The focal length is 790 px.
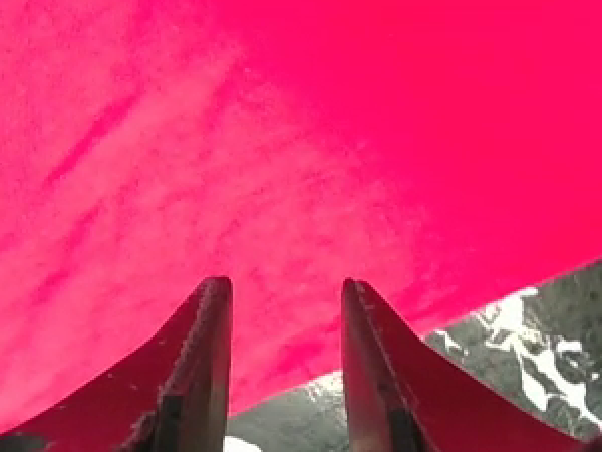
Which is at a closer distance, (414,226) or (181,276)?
(414,226)

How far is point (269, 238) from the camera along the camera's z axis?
271 millimetres

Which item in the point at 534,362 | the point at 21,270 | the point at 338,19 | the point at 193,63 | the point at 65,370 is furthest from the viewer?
the point at 65,370

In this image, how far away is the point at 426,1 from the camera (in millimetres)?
215

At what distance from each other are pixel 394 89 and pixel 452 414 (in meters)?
0.157

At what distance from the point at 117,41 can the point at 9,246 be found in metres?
0.105

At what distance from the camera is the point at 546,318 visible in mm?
257

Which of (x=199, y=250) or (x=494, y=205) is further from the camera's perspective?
(x=199, y=250)

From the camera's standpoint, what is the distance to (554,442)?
0.078m

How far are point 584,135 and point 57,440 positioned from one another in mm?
184

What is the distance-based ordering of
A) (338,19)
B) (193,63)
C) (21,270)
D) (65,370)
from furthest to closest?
(65,370) > (21,270) > (193,63) > (338,19)

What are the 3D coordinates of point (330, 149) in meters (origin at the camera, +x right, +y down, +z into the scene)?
(0.009, -0.024, 0.247)

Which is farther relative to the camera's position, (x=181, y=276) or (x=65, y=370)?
(x=65, y=370)

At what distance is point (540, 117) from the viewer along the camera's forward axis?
22.3cm

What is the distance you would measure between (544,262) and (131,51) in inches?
5.75

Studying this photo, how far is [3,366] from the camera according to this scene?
345mm

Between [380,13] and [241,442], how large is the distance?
19.0 cm

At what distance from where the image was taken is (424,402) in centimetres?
8.9

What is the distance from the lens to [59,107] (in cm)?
26.8

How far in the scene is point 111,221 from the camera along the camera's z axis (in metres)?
0.287

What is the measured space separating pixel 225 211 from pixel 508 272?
0.096 m

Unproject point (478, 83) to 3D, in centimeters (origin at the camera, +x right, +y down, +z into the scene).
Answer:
(5.0, -4.1, 22.3)

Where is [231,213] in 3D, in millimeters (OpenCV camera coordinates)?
(-24, -4, 270)
